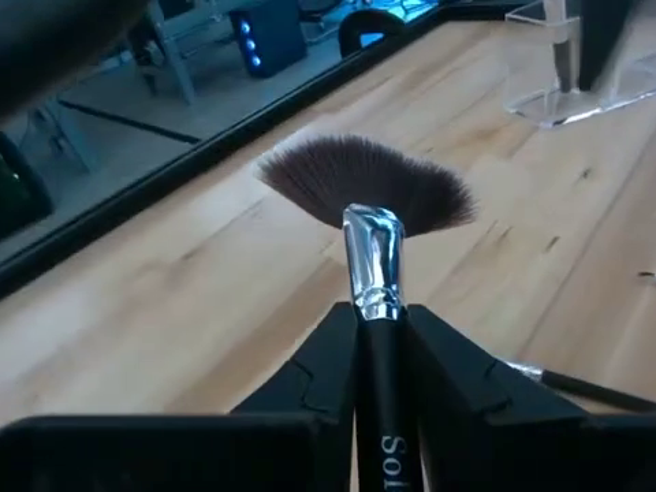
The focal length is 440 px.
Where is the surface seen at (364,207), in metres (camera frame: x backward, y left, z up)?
(-0.143, -0.012, 0.013)

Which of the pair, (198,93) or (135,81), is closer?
(198,93)

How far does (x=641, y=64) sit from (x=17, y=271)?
548 millimetres

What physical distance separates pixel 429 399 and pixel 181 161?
0.400 m

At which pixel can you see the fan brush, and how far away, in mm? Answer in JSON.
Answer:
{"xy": [371, 205], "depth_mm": 147}

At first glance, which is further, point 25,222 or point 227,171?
point 25,222

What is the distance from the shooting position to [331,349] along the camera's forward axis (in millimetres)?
79

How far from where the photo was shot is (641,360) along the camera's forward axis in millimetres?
191

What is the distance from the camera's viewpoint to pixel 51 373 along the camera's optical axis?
0.274 m

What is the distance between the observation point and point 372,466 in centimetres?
8.5

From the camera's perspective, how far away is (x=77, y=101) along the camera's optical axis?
163.35 inches

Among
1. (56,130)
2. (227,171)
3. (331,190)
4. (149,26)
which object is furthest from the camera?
(149,26)

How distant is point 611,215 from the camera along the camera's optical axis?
0.868 feet

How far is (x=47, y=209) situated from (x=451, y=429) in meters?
2.926

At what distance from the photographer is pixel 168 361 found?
0.259m

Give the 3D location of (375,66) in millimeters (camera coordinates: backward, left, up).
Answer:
(-571, -61, 232)

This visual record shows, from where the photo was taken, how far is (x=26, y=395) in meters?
0.265

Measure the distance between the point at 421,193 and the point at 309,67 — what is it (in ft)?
11.476
